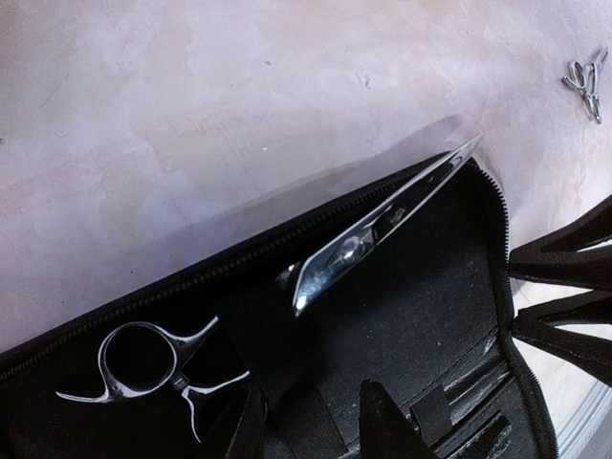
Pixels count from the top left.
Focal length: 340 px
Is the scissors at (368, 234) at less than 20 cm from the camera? yes
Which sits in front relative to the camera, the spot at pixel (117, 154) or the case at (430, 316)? spot at pixel (117, 154)
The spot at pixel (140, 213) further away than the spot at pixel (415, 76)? no
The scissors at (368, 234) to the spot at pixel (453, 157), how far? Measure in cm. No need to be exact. 5
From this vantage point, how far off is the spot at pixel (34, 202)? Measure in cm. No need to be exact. 8
